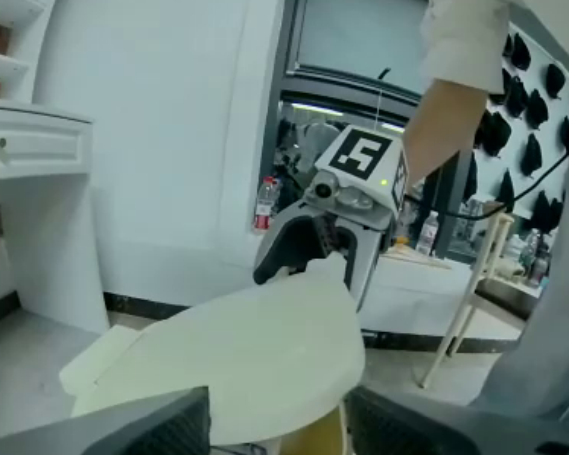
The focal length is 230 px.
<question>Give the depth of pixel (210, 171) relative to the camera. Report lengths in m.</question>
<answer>0.749 m</answer>
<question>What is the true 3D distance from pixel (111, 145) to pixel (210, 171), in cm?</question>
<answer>40.7 cm</answer>
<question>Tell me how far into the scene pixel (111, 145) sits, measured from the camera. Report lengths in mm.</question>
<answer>729 mm</answer>
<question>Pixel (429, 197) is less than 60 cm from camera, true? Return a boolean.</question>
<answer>false</answer>
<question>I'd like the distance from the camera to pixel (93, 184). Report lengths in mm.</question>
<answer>755 mm</answer>
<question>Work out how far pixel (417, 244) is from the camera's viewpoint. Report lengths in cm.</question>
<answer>98.4 cm</answer>
